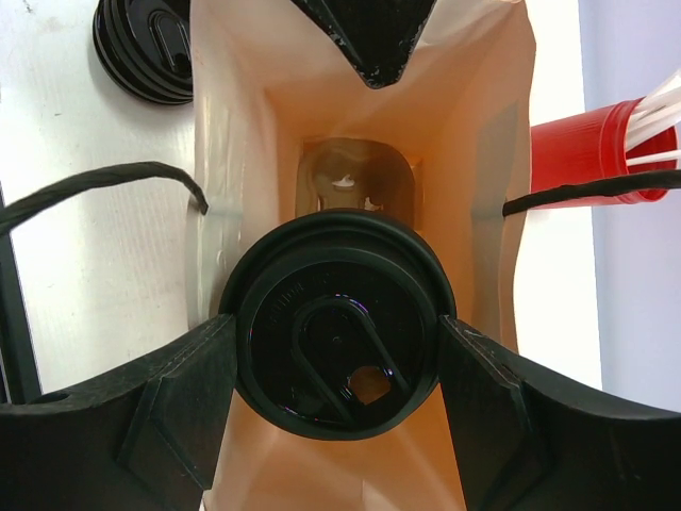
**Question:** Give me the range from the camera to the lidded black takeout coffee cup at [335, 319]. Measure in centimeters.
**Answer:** 14.1 cm, roughly.

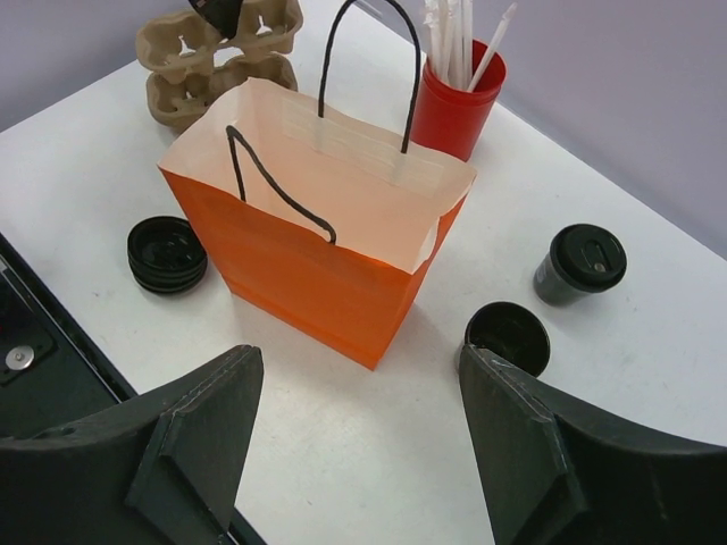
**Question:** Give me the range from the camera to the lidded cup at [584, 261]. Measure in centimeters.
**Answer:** 51.3 cm, roughly.

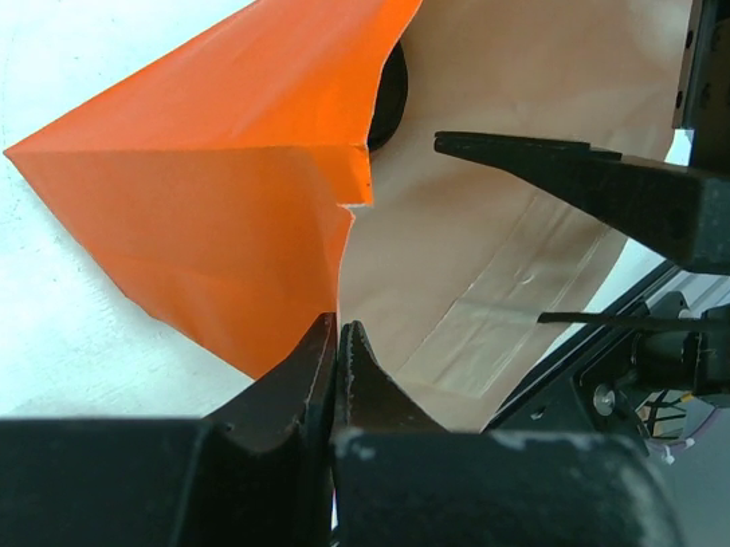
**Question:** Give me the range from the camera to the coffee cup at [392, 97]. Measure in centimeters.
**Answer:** 31.3 cm, roughly.

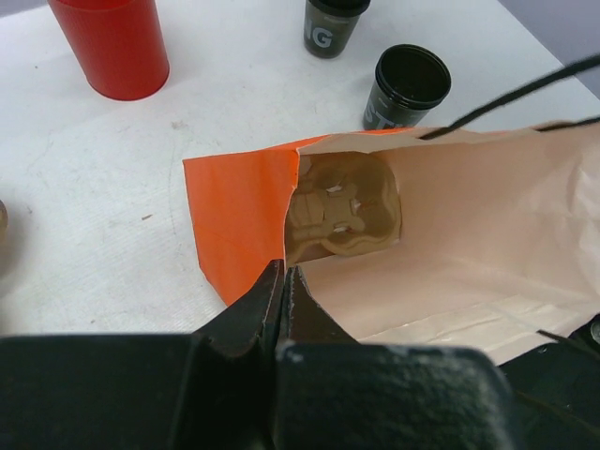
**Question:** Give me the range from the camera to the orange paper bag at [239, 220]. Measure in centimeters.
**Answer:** 21.2 cm, roughly.

